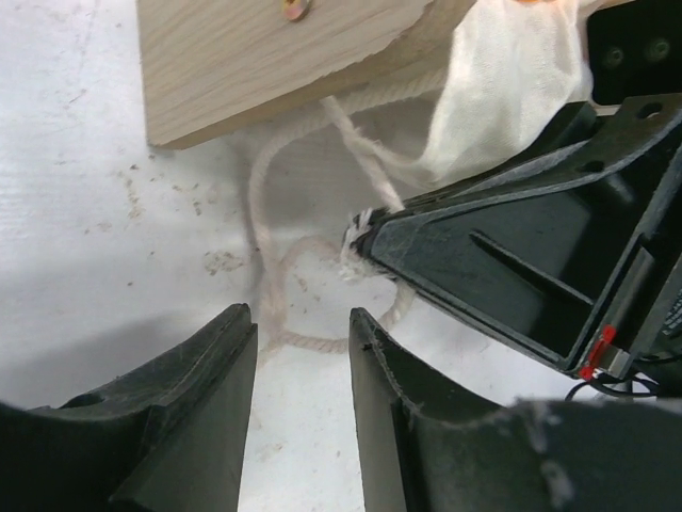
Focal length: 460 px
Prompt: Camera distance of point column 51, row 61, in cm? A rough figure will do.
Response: approximately 16 centimeters

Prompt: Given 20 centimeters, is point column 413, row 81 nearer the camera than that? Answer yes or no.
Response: yes

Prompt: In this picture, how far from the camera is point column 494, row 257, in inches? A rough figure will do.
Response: approximately 6 inches

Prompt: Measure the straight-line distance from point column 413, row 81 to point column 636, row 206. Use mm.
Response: approximately 86 millimeters

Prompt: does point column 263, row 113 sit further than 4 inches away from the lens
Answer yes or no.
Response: yes

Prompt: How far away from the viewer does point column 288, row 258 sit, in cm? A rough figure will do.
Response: approximately 24 centimeters

